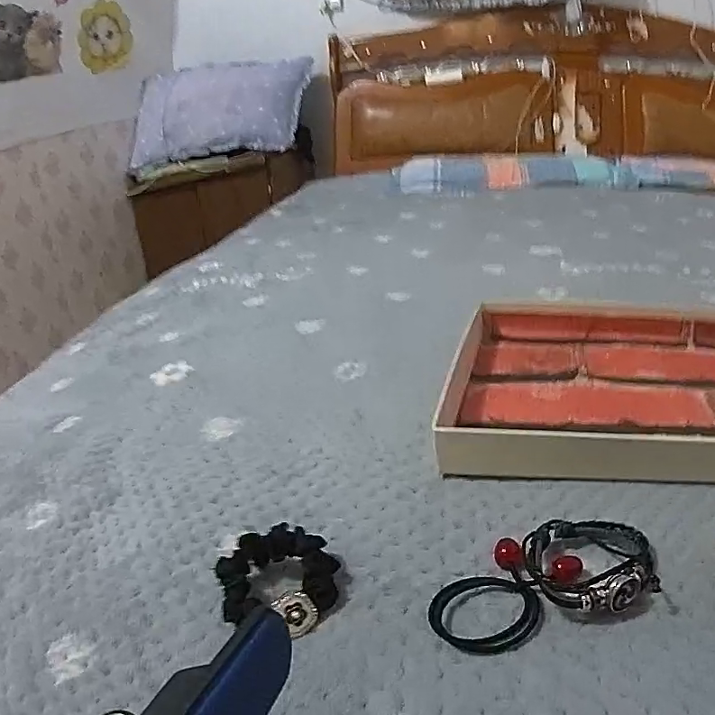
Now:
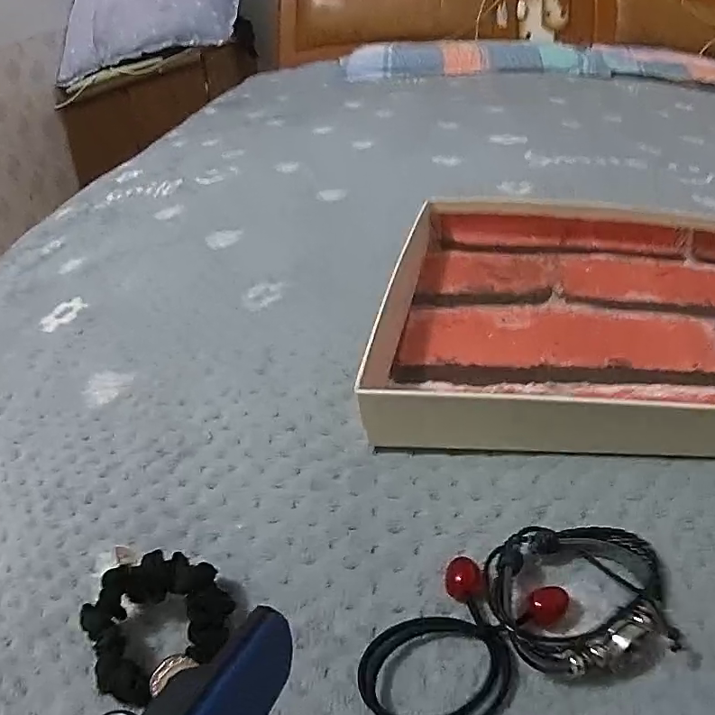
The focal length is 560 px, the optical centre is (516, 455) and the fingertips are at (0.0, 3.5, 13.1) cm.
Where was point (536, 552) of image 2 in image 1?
[559, 536]
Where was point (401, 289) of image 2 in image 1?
[462, 368]
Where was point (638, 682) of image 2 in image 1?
[633, 621]
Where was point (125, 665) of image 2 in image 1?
[249, 601]
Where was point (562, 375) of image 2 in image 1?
[583, 428]
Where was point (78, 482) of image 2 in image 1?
[203, 489]
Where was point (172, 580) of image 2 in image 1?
[292, 545]
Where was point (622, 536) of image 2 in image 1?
[623, 528]
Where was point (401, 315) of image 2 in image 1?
[462, 386]
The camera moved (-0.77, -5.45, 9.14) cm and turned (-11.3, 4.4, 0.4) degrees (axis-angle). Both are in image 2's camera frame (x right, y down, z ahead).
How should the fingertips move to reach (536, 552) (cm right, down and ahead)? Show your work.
In image 1: (559, 536)
Lens distortion: small
Without the rotation = (559, 536) rotated by (11.3, -4.4, -0.4) degrees = (516, 425)
Parallax in y = 425 - 552 = -127 px
Pixels from centre = 425 - 455 = -30 px
Depth = (focal length * move down - pixels from centre * move ahead) / parallax = (560 * (-5.45) - (-30) * 9.14) / (-127) = (-3052 - (-274.2)) / (-127) = -2777.8 / (-127) = 21.9 cm
Right of the camera = (x - centre x) * depth / focal length = (536 - 516) * 21.9 / 560 = 0.8 cm
Down from the camera = (y - centre y) * depth / focal length = (552 - 455) * 21.9 / 560 = 3.8 cm
From the fingertips = (right, down, depth) - fingertips = (0.8, 3.8, 21.9) - (0.0, 3.5, 13.1) = (0.8, 0.3, 8.8) cm
Between the fingers? no
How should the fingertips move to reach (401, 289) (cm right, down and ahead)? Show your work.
In image 1: (462, 368)
Lens distortion: too large to triangulate
Depth ~ 32.7 cm
Right of the camera ~ -7.0 cm
Down from the camera ~ -10.1 cm
From the fingertips = (right, down, depth) - fingertips = (-7.0, -10.1, 32.7) - (0.0, 3.5, 13.1) = (-7.0, -13.6, 19.6) cm
Between the fingers? no
